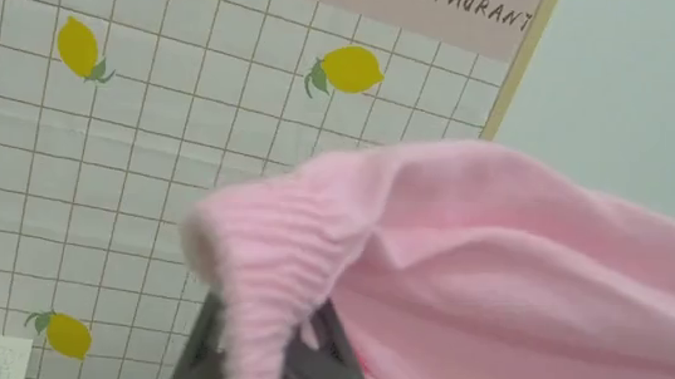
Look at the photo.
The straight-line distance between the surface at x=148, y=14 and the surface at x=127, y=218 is 0.221 meters.
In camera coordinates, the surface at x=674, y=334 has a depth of 0.155 meters.
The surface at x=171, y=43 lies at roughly 0.608 meters from the camera.
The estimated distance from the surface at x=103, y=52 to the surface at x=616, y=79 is 0.760 meters.
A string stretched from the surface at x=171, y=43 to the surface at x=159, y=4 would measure 0.039 meters.
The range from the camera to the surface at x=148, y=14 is 0.590 meters.
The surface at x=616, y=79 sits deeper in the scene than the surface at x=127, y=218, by 0.337 meters.
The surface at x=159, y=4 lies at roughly 0.590 meters from the camera.
